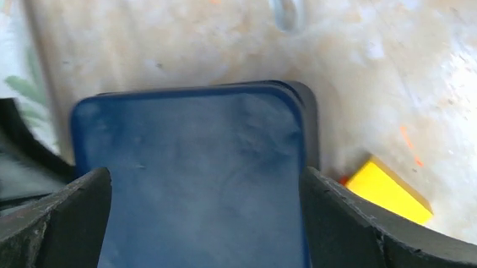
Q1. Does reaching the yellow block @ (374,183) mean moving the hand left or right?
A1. right

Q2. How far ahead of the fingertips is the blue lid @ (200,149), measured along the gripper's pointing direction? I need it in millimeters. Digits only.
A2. 67

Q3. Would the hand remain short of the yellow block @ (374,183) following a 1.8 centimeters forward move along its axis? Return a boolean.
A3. true

